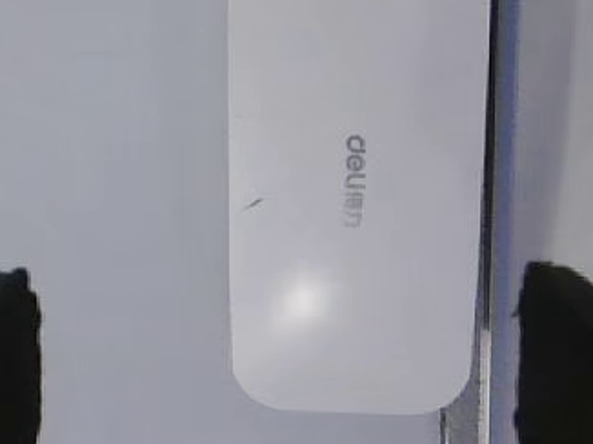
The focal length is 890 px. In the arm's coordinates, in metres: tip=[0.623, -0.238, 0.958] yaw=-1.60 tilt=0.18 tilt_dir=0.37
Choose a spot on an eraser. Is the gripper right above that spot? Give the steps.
Eraser: at (361, 150)
Spot straight below the gripper: (294, 145)
Offset right in the picture ≈ 0.015 m
Offset up in the picture ≈ -0.002 m
Picture right, in the arm's axes = (cos(yaw), sin(yaw)) = (cos(-1.60), sin(-1.60)) = (-0.029, -1.000)
Picture up, in the arm's axes = (-sin(yaw), cos(yaw)) = (1.000, -0.029)
Move = offset right * picture right + offset up * picture up = 0.015 * (-0.029, -1.000) + (-0.002) * (1.000, -0.029) = (-0.002, -0.015) m
Goal = tip + move = (0.623, -0.238) + (-0.002, -0.015) = (0.621, -0.253) m
Distance to move = sqrt((-0.002)^2 + (-0.015)^2) = 0.015 m
Lined up (within 0.02 m)? 0.015 < 0.02, so yes
